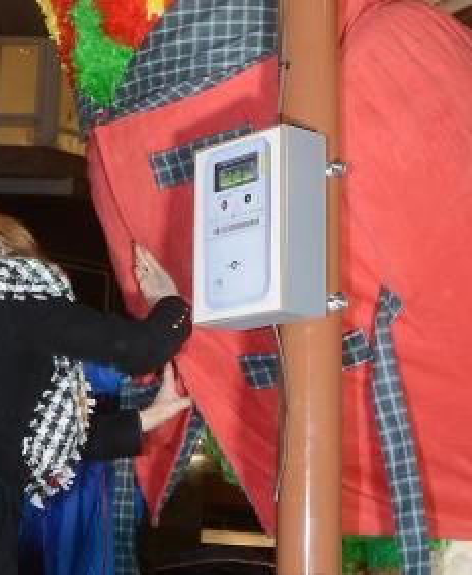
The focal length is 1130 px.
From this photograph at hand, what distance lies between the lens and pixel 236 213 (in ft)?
6.26

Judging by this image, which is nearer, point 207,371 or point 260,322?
point 260,322

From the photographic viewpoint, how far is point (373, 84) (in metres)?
2.20

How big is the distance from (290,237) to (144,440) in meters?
0.99

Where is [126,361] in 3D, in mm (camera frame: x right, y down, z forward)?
(-220, 150, 2285)

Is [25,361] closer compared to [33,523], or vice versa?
[25,361]

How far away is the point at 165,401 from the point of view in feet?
8.63

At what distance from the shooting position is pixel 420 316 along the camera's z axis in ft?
7.37

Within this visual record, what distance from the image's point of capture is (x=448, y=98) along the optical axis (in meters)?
2.24

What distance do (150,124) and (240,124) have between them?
0.22 meters

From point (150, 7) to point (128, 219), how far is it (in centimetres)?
45

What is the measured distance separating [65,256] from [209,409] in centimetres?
1088

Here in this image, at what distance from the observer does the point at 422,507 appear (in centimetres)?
213

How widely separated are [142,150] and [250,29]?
1.13ft

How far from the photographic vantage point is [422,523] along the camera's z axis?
212 centimetres

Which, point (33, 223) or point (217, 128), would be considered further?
point (33, 223)

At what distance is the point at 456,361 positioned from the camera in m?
2.27

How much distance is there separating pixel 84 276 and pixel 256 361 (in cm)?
1101

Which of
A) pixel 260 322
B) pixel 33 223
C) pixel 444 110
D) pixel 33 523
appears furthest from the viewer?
pixel 33 223

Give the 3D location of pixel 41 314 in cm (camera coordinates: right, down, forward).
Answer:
(-41, 6, 239)

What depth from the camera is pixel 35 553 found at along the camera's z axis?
2848 mm

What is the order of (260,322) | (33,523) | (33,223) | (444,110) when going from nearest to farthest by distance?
(260,322)
(444,110)
(33,523)
(33,223)

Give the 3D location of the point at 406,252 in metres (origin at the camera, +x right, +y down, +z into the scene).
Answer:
(0.33, -0.07, 2.22)
